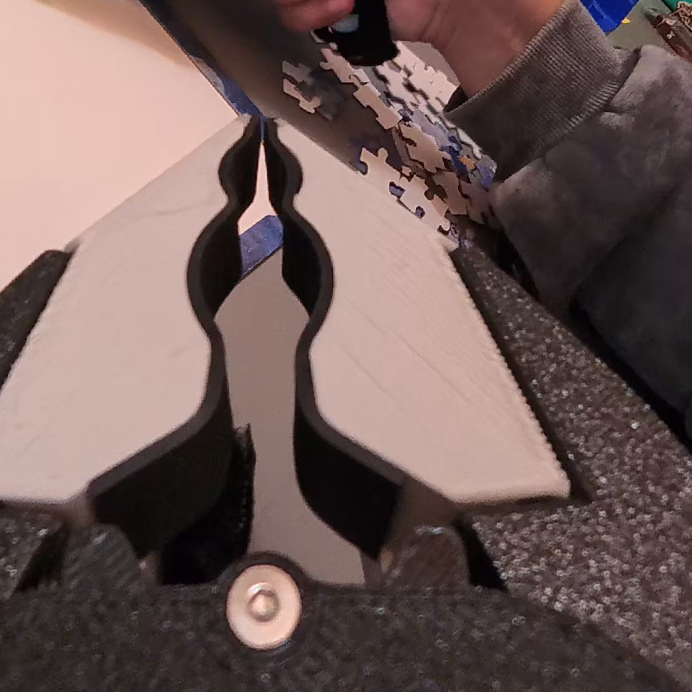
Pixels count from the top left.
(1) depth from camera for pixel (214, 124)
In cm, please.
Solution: It's roughly 28.2 centimeters from the lens.
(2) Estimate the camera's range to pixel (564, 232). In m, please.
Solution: About 0.340 meters from the camera.
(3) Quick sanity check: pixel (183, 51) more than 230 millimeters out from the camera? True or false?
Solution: true
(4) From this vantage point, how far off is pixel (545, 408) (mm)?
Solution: Its depth is about 79 millimeters.
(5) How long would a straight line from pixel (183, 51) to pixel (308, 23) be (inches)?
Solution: ~2.5 inches
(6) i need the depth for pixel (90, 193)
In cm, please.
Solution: 22.4 centimeters from the camera.
